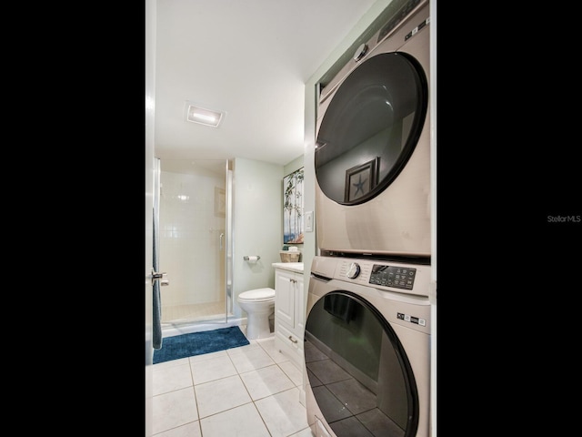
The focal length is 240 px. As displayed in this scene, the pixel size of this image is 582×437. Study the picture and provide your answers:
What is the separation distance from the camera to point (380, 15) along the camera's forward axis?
3.78ft

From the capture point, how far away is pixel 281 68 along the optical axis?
1.61m

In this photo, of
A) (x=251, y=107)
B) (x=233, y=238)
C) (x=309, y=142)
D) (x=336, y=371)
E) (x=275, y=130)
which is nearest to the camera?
(x=336, y=371)

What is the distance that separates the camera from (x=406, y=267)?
2.76 ft

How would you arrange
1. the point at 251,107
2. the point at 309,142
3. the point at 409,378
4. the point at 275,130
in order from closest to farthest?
the point at 409,378 < the point at 309,142 < the point at 251,107 < the point at 275,130

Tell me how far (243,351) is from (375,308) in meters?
1.89

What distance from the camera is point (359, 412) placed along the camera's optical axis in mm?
914

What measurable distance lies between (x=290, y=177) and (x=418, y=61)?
8.10 ft

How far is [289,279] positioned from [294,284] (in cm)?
9

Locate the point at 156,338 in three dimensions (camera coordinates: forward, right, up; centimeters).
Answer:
(137, -77, -68)

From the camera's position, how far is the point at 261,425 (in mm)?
1394

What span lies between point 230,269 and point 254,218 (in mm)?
728

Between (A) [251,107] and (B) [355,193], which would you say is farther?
(A) [251,107]

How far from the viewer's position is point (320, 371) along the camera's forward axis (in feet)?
3.77

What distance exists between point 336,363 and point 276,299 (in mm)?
1369

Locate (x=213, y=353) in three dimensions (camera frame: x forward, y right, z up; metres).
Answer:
(2.29, -0.74, -1.29)

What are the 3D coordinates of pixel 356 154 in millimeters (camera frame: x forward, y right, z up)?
(1076, 296, 288)

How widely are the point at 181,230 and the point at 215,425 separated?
8.68 ft

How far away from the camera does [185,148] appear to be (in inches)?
119

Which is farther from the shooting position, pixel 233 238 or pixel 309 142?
pixel 233 238

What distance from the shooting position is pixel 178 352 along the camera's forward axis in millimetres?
2314

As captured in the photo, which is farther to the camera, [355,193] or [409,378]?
[355,193]

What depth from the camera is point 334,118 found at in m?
1.26
